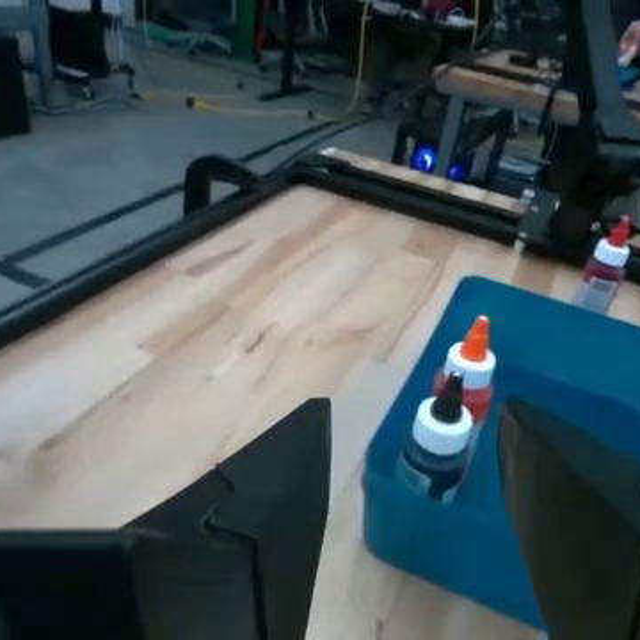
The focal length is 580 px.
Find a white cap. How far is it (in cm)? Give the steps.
Position in the image: (443, 438)
Edges: (414, 421), (469, 435)
Apparent size = sqrt((469 - 414)^2 + (435 - 421)^2) = 57 px
Real size ≈ 2.7 cm
Distance = focal length * real size / apparent size = 580 * 2.7 / 57 = 27.5 cm
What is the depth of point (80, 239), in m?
2.437
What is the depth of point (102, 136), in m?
3.570
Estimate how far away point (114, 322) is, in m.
0.467
